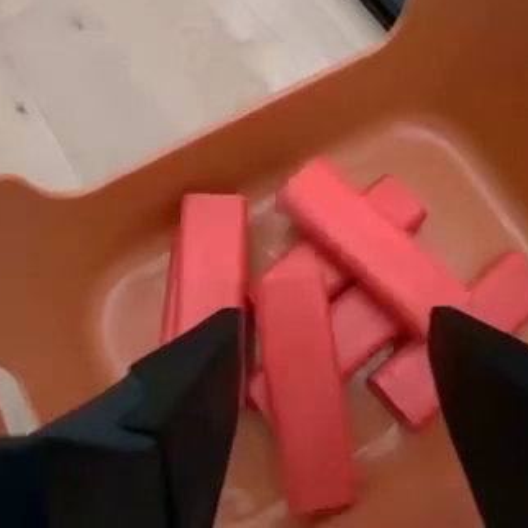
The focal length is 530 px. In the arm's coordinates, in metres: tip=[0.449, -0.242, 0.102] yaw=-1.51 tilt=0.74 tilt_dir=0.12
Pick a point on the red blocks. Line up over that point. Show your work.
Red blocks: pixel (322, 292)
Where the gripper would land: (333, 370)
Gap right in the picture ~ -0.003 m
Gap up in the picture ~ 0.026 m
Picture right, in the arm's axes = (cos(yaw), sin(yaw)) = (cos(-1.51), sin(-1.51)) = (0.061, -0.998)
Picture up, in the arm's axes = (-sin(yaw), cos(yaw)) = (0.998, 0.061)
Move = gap right * picture right + gap up * picture up = -0.003 * (0.061, -0.998) + 0.026 * (0.998, 0.061) = (0.026, 0.005) m
Target = tip + move = (0.449, -0.242) + (0.026, 0.005) = (0.475, -0.237) m
Distance to move = sqrt(0.026**2 + 0.005**2) = 0.026 m
Lined up before moving (within 0.02 m)? 0.026 >= 0.02, so no
